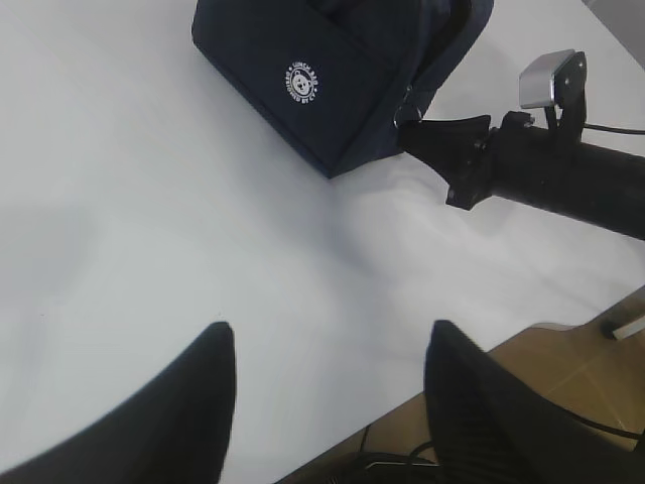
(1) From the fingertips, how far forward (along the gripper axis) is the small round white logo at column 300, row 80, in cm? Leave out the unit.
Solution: 31.9
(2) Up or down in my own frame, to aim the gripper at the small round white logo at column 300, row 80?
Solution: up
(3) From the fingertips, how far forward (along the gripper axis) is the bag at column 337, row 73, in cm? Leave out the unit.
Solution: 29.0
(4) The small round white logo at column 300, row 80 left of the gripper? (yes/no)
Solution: Yes.
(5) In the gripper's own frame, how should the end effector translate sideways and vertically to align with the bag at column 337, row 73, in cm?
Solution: 0.7 right, 4.6 up
